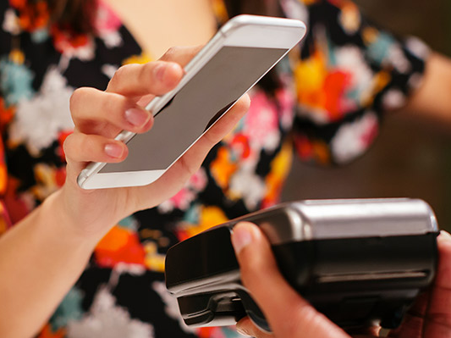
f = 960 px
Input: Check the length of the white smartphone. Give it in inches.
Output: 5.1 inches
